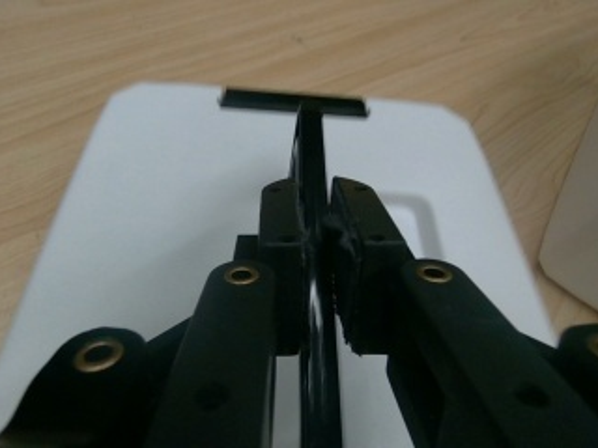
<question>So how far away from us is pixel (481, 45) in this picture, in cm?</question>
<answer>Depth: 33.8 cm.</answer>
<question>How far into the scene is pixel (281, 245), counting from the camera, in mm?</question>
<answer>83 mm from the camera.</answer>
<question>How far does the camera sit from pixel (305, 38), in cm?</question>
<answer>Around 30.4 cm.</answer>
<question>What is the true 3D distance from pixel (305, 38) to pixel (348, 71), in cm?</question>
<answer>My estimate is 4.5 cm.</answer>
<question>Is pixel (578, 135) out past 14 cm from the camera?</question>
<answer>Yes</answer>
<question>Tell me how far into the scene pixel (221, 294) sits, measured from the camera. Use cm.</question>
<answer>Roughly 7.1 cm.</answer>
